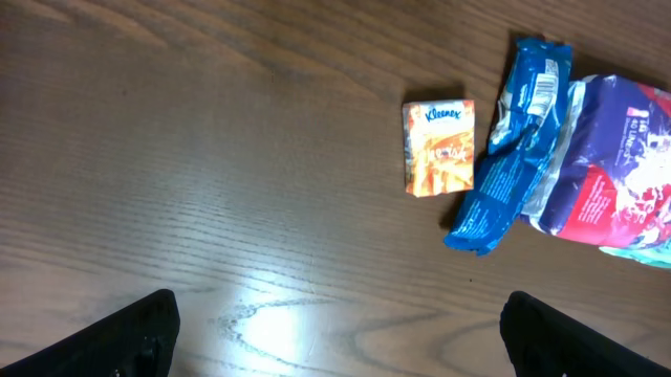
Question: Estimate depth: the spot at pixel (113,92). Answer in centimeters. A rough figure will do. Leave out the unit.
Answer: 24

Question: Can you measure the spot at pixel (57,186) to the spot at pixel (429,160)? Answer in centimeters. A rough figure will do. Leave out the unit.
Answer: 28

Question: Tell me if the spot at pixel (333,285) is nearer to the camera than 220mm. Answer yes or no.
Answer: No.

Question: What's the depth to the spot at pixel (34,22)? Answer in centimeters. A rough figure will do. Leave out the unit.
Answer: 22

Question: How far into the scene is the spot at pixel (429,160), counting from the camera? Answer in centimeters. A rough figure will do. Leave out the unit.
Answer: 27

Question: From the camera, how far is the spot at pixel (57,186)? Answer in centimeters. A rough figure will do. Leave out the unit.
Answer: 25

